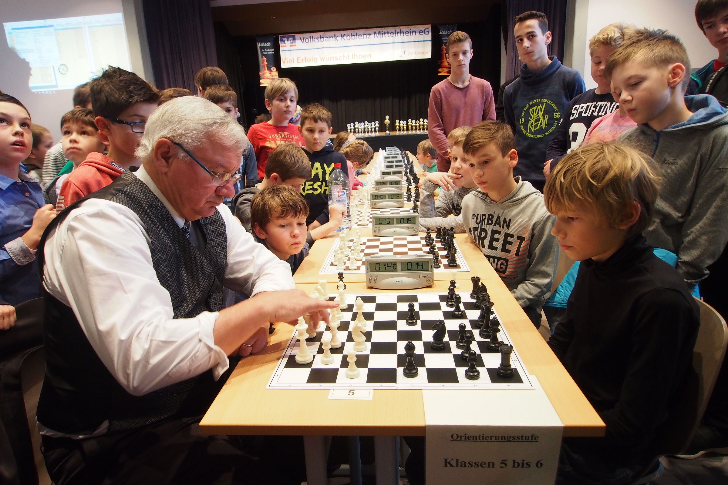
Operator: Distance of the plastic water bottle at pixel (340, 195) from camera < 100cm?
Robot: no
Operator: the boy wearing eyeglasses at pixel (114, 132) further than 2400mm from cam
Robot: no
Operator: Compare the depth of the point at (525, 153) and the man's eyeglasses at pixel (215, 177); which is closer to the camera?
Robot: the man's eyeglasses at pixel (215, 177)
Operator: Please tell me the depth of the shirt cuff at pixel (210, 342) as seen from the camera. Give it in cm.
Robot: 92.1cm
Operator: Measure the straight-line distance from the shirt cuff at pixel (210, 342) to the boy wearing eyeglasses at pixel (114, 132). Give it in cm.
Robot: 75.2cm
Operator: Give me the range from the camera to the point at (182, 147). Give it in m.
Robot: 1.006m
